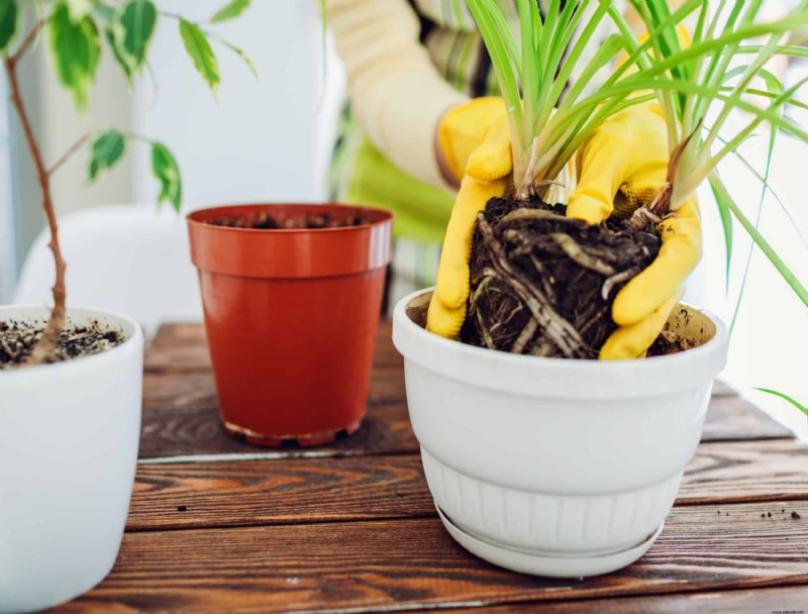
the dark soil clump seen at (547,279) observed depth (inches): 23.4
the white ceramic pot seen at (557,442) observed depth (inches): 22.7
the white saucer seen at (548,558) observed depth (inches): 24.1
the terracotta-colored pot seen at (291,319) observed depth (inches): 30.5
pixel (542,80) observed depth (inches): 25.3
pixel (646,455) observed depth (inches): 23.1
